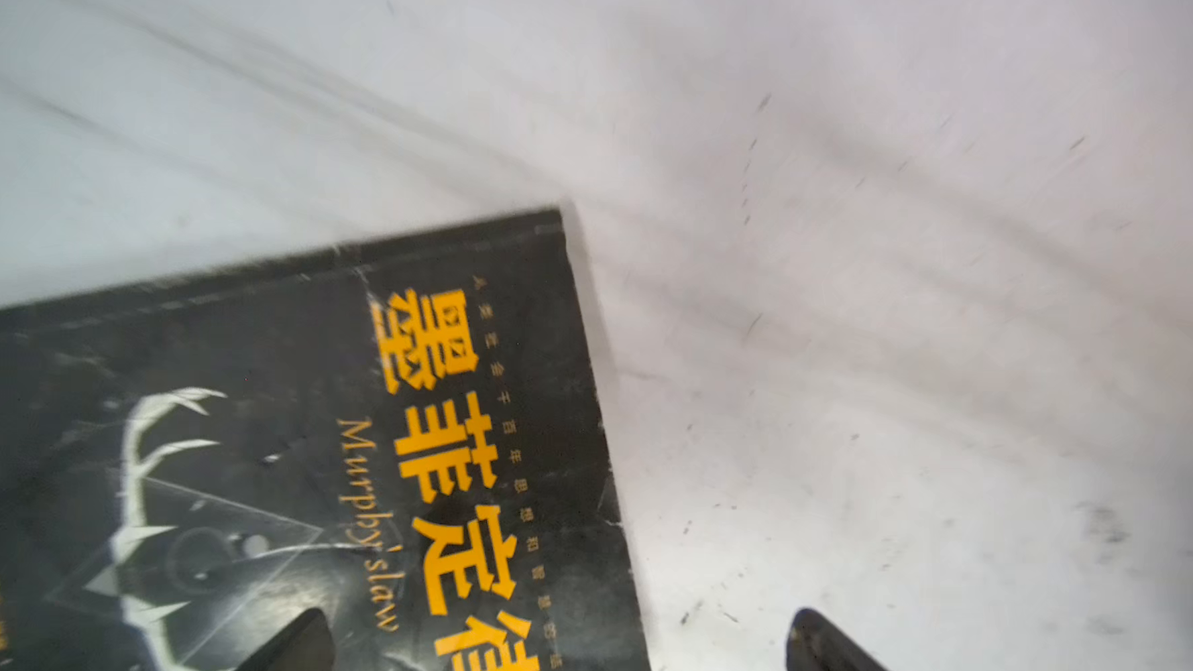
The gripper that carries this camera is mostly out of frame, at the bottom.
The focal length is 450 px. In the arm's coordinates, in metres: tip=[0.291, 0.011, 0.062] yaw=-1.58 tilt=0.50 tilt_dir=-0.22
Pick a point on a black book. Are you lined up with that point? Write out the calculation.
Black book: pixel (220, 451)
Where the gripper would land: (545, 574)
Offset right in the picture ≈ -0.087 m
Offset up in the picture ≈ 0.034 m
Picture right, in the arm's axes = (cos(yaw), sin(yaw)) = (cos(-1.58), sin(-1.58)) = (-0.009, -1.000)
Picture up, in the arm's axes = (-sin(yaw), cos(yaw)) = (1.000, -0.009)
Move = offset right · picture right + offset up · picture up = -0.087 · (-0.009, -1.000) + 0.034 · (1.000, -0.009) = (0.035, 0.087) m
New position = tip + move = (0.291, 0.011) + (0.035, 0.087) = (0.326, 0.098) m
Length of the move = √(0.035² + 0.087²) = 0.094 m
Lined up (within 0.02 m)? 0.094 ≥ 0.02, so no
